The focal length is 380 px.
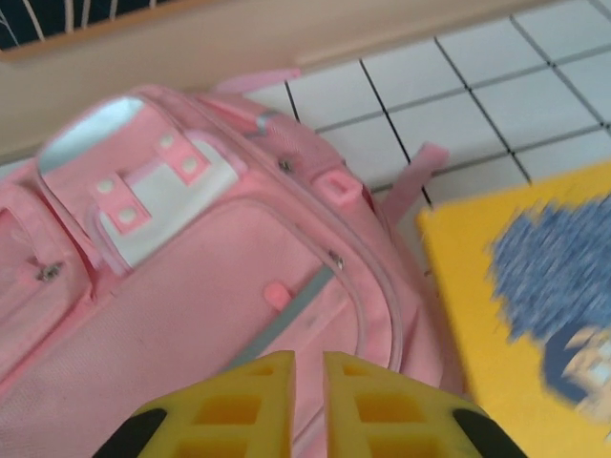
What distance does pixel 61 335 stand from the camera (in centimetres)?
23.9

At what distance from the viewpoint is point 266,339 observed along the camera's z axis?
0.703 feet

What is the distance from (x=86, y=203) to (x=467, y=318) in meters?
0.275

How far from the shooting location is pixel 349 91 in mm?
461

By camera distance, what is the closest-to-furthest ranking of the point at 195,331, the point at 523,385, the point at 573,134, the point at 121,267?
1. the point at 523,385
2. the point at 195,331
3. the point at 121,267
4. the point at 573,134

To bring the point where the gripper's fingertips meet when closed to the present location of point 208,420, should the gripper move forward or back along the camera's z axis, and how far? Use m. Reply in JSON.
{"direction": "back", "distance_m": 0.024}

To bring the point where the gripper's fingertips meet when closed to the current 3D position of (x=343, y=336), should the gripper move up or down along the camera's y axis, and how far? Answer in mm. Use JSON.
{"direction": "down", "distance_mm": 26}

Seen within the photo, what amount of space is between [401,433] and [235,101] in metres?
0.378

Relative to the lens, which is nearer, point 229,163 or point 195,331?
point 195,331

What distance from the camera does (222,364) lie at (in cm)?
21.1

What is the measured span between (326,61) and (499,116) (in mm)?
225

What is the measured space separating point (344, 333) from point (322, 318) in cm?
1.6

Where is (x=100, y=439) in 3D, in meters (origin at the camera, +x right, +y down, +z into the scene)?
(-0.113, 0.116, 0.208)

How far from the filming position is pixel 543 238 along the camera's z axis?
0.202 metres

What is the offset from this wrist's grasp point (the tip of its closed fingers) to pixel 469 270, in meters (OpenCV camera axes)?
(0.089, -0.013, 0.112)

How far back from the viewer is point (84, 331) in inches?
9.22

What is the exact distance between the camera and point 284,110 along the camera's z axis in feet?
1.517

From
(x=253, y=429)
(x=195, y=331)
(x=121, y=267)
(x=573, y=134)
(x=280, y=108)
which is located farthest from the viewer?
(x=280, y=108)

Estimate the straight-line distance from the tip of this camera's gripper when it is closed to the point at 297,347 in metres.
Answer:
0.119

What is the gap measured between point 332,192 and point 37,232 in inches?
9.08

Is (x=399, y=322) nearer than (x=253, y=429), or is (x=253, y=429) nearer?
(x=253, y=429)

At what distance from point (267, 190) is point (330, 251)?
2.50 inches

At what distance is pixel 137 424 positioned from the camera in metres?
0.061

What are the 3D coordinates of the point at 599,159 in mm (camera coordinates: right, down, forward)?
(290, -70, 367)

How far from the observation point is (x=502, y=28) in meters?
0.472

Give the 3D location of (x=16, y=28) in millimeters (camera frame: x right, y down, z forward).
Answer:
(-308, -218, 402)

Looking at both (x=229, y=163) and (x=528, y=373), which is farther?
(x=229, y=163)
